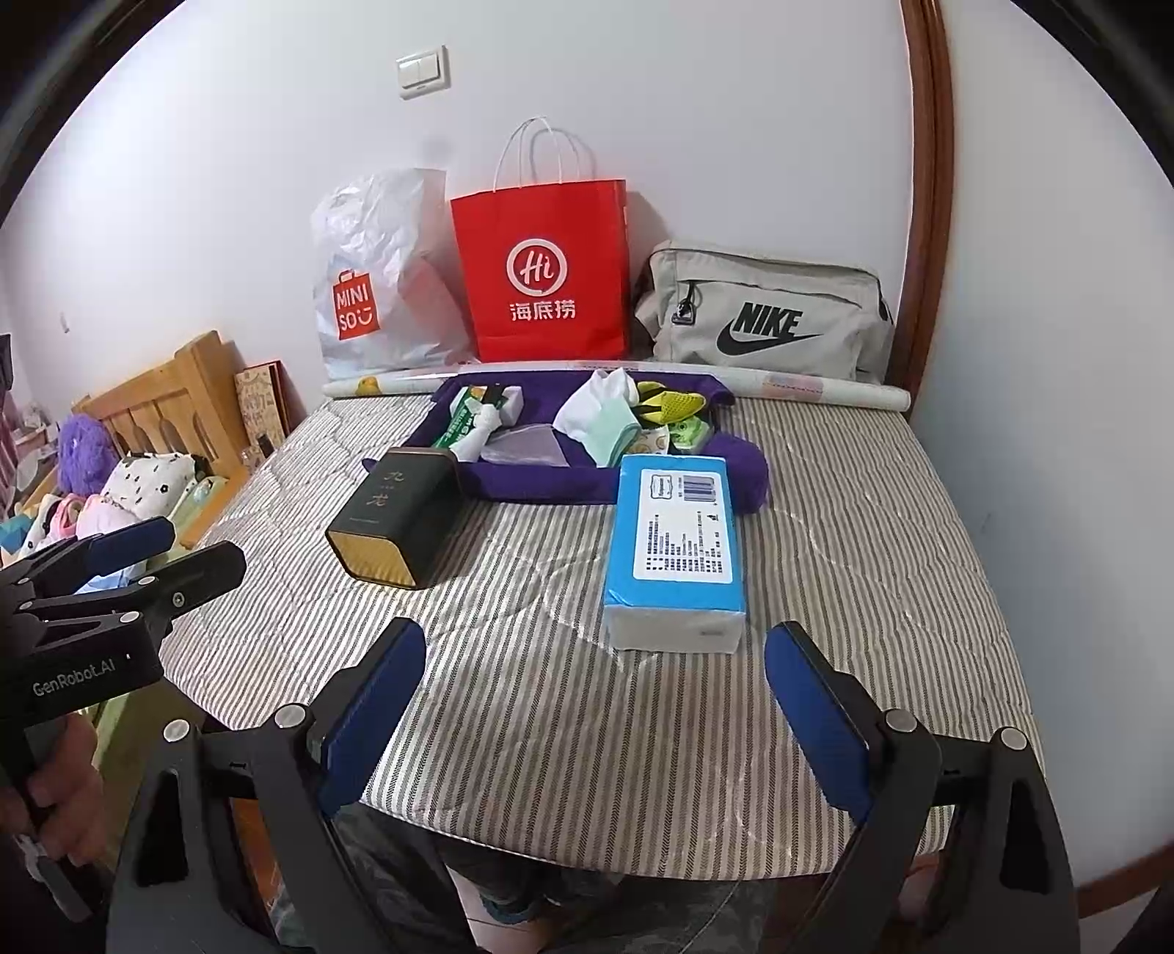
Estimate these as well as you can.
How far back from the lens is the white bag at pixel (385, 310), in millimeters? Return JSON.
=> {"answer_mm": 548}
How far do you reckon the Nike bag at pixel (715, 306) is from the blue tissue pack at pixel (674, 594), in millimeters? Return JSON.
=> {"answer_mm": 425}
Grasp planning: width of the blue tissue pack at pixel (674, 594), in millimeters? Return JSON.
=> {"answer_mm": 87}
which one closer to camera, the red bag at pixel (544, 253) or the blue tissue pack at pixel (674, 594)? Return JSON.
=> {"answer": "blue tissue pack"}
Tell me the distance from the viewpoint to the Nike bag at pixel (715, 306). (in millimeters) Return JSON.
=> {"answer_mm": 540}
